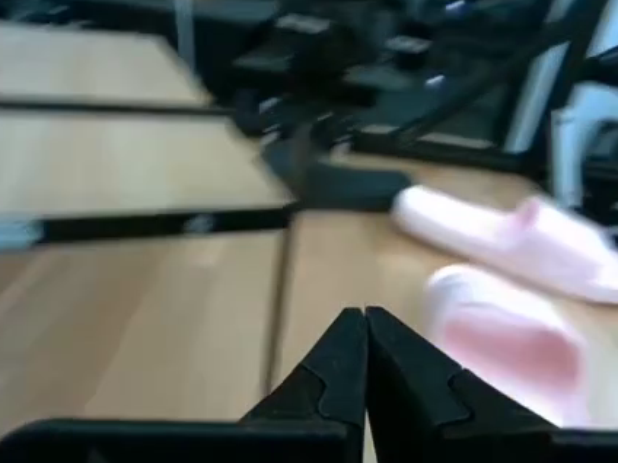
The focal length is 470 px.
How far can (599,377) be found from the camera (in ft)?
1.13

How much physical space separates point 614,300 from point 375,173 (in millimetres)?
276

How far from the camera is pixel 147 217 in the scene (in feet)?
0.53

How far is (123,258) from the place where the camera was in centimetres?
38.5

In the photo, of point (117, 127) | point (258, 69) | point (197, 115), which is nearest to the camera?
point (117, 127)

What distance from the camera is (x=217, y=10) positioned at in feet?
3.20

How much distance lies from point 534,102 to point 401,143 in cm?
20.9

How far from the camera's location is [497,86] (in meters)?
0.71

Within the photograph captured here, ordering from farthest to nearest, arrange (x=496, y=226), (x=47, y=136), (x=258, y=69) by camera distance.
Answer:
(x=258, y=69)
(x=496, y=226)
(x=47, y=136)

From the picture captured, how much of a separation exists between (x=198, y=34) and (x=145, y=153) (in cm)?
88.9

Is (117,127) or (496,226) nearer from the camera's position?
(117,127)

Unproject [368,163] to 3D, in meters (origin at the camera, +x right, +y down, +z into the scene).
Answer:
(0.087, -0.100, 0.699)

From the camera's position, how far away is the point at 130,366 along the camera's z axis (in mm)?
286

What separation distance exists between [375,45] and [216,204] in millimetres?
409

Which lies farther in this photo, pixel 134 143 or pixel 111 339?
pixel 111 339

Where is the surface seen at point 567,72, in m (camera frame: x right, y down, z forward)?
(0.374, -0.231, 0.682)

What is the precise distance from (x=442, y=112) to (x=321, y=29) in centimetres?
28.3

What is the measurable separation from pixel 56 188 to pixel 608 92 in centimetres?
94.7

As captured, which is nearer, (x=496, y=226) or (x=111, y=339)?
(x=111, y=339)

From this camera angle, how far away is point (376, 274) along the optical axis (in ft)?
1.39

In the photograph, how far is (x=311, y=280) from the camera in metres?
0.40

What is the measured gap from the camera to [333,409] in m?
0.06

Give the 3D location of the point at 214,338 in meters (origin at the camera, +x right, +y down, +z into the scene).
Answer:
(-0.064, 0.073, 0.320)
